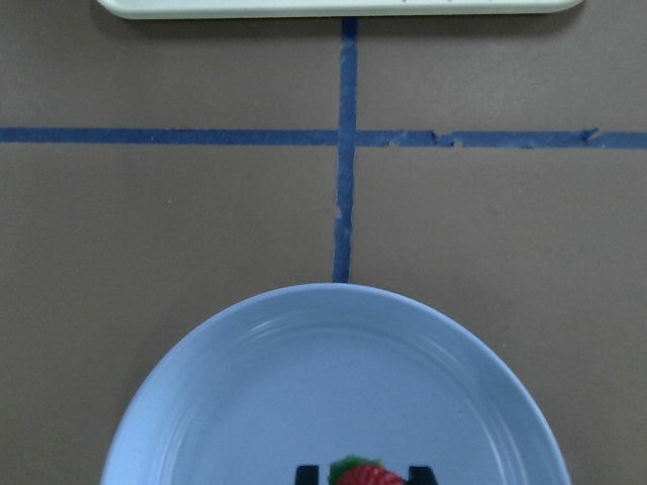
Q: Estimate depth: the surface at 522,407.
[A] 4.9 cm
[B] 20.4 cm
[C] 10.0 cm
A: [B] 20.4 cm
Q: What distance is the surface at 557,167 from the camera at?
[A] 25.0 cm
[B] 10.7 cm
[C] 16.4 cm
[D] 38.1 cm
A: [A] 25.0 cm
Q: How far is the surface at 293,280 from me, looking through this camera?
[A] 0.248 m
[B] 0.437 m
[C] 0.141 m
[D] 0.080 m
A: [A] 0.248 m
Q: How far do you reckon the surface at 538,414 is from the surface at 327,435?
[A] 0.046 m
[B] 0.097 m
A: [B] 0.097 m
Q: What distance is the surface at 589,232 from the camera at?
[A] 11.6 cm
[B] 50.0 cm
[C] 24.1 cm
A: [C] 24.1 cm
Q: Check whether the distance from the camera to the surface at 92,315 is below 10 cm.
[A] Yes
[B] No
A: [B] No
